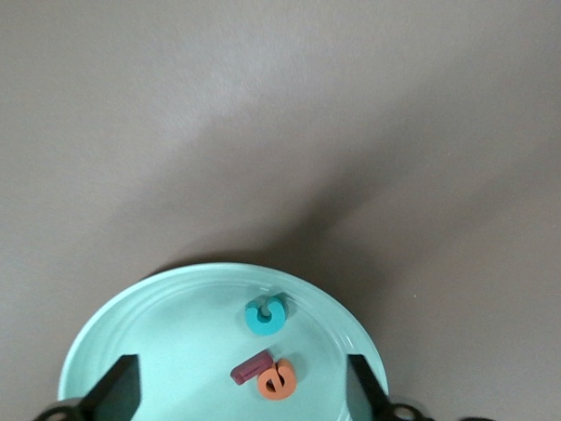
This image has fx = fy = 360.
(1) The gripper needs to line up with the green plate near (153, 345); what side-to-side move does that take (inches)? Use a full sentence.
Solution: Measured left/right from the fingertips, the green plate near (153, 345) sits 2.3 in to the left.
(2) The green plate near (153, 345) — how far ahead of the fingertips along the approach axis (inches)? Use a full sentence.
Solution: Counting only the direction the gripper points, the green plate near (153, 345) is ahead of the jaw tips by 2.2 in.
